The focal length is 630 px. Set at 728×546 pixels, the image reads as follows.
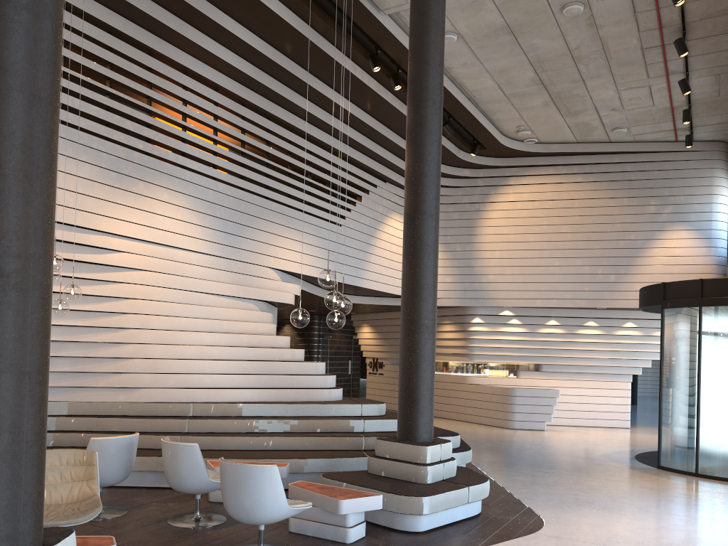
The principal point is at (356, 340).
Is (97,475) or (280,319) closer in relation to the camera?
(97,475)

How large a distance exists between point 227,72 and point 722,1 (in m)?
6.45

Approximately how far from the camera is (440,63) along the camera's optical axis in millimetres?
6465

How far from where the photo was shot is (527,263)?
13.8m

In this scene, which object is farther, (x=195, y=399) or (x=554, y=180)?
(x=554, y=180)

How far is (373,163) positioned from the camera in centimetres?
1238

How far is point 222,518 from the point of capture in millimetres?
5859

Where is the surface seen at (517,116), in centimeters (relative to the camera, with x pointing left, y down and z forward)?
(-305, -424, 1188)

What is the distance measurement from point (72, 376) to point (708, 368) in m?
8.35

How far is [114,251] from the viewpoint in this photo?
734cm

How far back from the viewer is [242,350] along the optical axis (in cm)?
841

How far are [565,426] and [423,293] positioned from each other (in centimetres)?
957

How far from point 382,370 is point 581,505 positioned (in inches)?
437

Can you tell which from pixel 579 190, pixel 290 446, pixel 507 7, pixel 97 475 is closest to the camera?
pixel 97 475

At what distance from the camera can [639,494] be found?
7.51m

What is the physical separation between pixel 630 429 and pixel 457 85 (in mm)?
8741

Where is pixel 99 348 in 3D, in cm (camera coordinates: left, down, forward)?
(306, 9, 745)

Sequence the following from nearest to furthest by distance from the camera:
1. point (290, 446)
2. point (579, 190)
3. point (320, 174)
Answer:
point (290, 446) < point (320, 174) < point (579, 190)

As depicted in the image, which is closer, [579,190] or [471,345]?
[579,190]

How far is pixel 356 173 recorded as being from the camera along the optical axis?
40.0ft

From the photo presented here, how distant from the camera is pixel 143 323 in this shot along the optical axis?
302 inches

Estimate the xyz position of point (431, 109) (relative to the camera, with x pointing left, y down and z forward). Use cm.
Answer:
(-76, -236, 640)

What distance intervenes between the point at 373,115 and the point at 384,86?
2.75 feet
